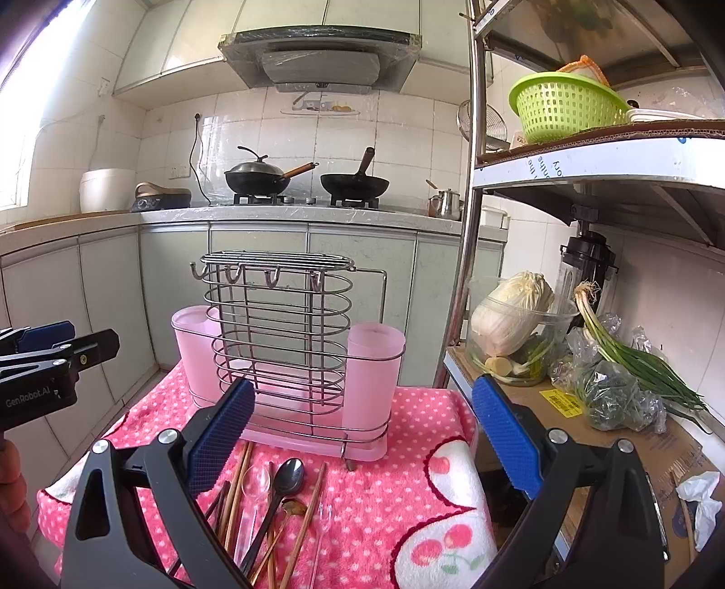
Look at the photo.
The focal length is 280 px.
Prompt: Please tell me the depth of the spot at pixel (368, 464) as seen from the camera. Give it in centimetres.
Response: 30.4cm

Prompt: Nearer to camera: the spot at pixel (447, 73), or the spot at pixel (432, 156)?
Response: The spot at pixel (447, 73)

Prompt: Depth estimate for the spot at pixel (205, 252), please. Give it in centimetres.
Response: 94.9cm

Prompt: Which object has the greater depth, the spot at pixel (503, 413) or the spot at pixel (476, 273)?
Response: The spot at pixel (476, 273)

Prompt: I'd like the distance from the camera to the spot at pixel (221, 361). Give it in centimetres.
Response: 30.3cm

